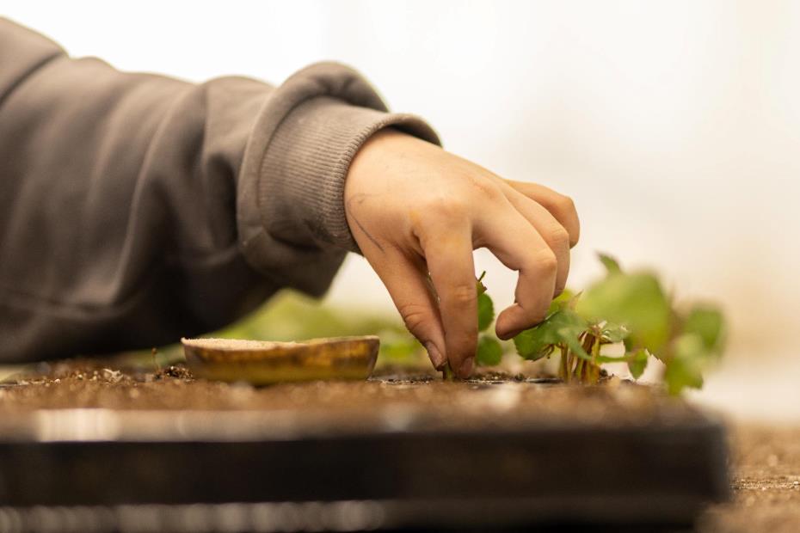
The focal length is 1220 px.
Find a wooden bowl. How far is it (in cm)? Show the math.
Location: (282, 359)
Opposite edges: (186, 359), (377, 358)
Span in pixels = √((377 - 186)² + (359 - 358)²) = 191 px
Physical span ≈ 7.8 cm
Distance = focal length × physical span / span in pixels = 1220 × 7.8 / 191 = 49.8 cm
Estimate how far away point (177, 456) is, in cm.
39.5
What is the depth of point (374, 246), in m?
0.599
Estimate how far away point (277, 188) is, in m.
0.709
